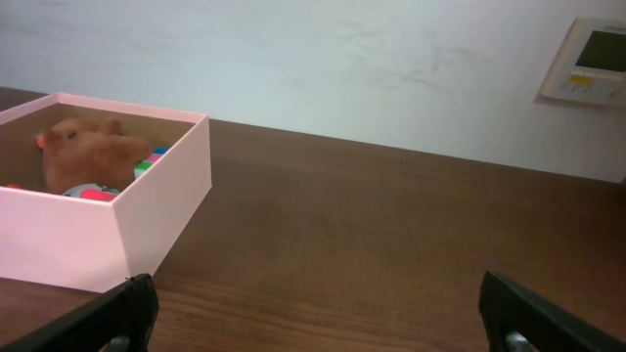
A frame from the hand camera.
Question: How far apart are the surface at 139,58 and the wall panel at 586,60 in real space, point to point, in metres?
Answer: approximately 0.762 m

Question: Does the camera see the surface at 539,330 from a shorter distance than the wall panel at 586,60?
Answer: yes

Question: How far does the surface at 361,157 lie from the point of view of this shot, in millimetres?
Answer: approximately 567 mm

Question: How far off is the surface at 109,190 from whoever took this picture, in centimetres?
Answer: approximately 27.2 cm

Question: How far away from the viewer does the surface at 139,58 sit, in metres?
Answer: approximately 0.591 m

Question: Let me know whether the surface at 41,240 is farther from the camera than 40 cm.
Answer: no

